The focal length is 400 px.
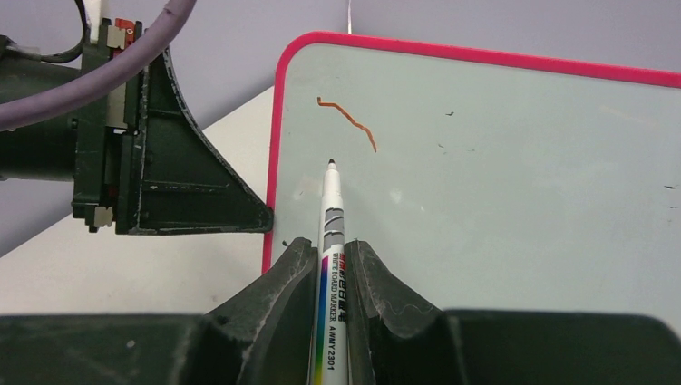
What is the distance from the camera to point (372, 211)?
22.9 cm

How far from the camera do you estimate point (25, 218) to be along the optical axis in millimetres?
457

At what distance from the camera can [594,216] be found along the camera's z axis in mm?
194

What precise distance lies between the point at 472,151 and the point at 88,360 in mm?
198

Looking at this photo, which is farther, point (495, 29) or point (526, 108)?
point (495, 29)

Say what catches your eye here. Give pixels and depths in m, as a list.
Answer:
- white marker (331,214): 0.159 m
- short wavy reddish-brown stroke (348,120): 0.221 m

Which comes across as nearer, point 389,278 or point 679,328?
point 389,278

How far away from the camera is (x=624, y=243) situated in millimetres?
193

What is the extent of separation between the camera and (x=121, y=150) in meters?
0.185

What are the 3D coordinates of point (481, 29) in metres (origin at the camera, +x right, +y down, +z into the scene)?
(0.194, -0.226, 0.547)

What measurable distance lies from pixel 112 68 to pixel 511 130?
6.82 inches

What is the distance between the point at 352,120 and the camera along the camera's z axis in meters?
0.221

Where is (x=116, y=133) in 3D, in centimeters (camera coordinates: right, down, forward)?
(-10.6, -2.8, 18.6)

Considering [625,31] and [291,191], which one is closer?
[291,191]

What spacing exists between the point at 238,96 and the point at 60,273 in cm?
33.7

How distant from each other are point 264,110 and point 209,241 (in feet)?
0.776

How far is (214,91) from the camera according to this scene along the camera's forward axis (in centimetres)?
57.3

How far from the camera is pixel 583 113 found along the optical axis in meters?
0.184
